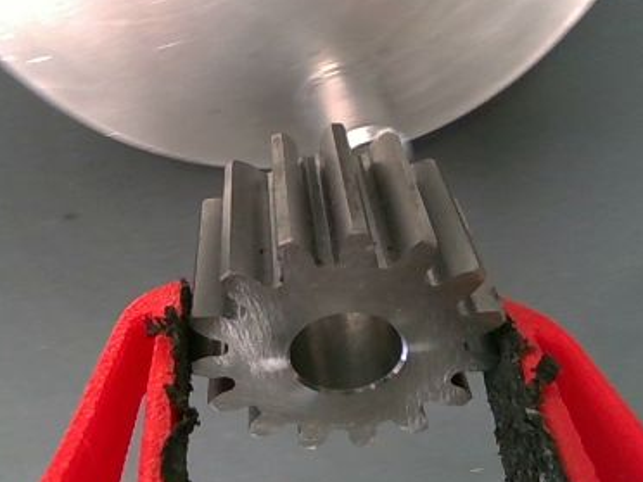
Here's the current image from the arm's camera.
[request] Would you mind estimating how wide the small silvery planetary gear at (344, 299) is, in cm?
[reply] roughly 3.6 centimetres
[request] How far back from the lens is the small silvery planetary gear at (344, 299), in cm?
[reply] roughly 8.1 centimetres
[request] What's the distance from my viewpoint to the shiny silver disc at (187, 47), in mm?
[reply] roughly 128 millimetres
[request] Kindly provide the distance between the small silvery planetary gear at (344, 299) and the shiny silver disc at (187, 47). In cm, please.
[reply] roughly 6.5 centimetres
